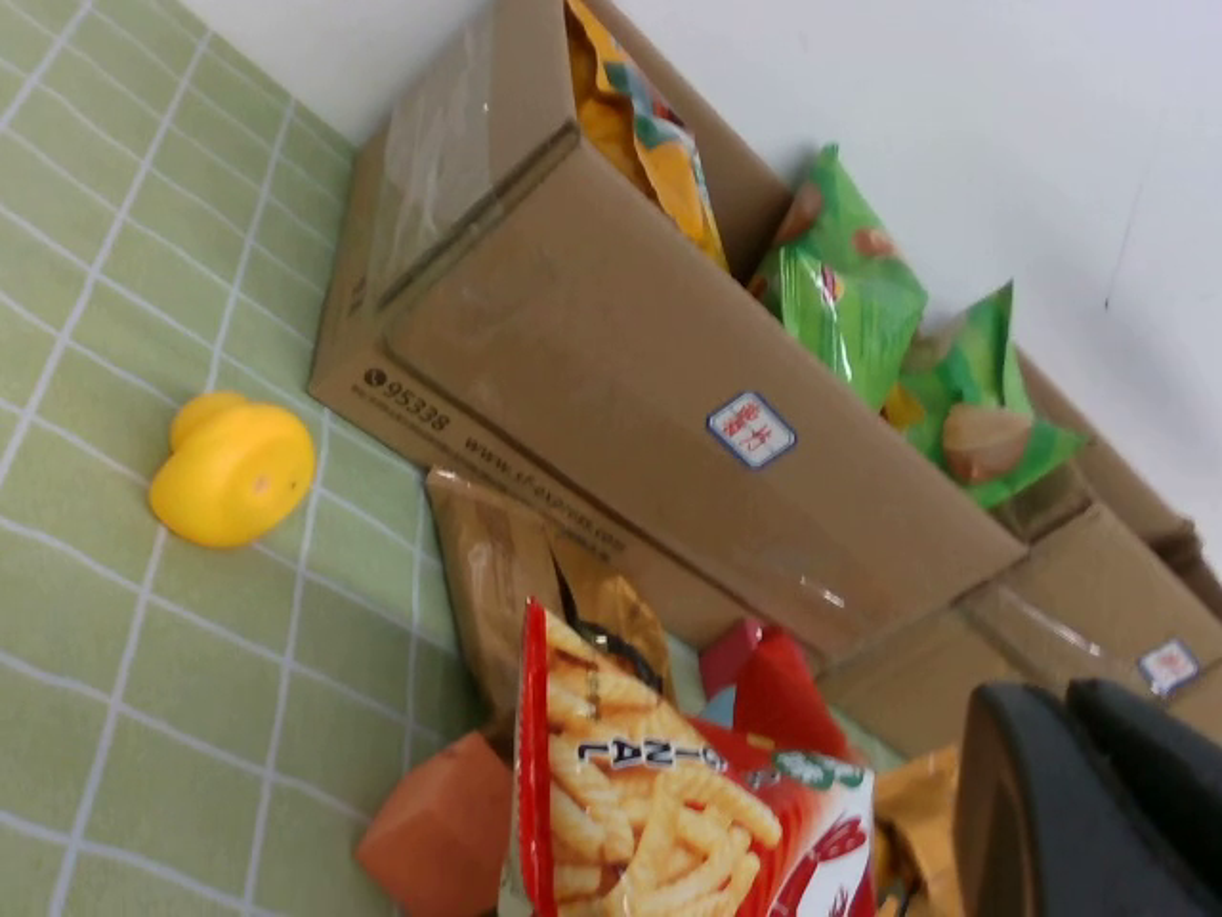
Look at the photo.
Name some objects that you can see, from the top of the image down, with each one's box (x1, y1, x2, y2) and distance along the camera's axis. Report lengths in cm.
1. cardboard box: [309, 0, 1025, 659]; 41.0 cm
2. orange snack bag: [567, 0, 727, 269]; 46.6 cm
3. green snack bag: [748, 145, 928, 411]; 51.1 cm
4. green snack bag: [895, 283, 1085, 508]; 54.1 cm
5. yellow rubber duck: [149, 392, 315, 548]; 33.4 cm
6. brown snack bag: [426, 470, 674, 741]; 44.0 cm
7. cardboard box: [819, 504, 1222, 755]; 60.9 cm
8. red package: [699, 617, 764, 699]; 53.2 cm
9. orange block: [357, 734, 512, 917]; 31.6 cm
10. brown snack bag: [874, 747, 962, 917]; 55.4 cm

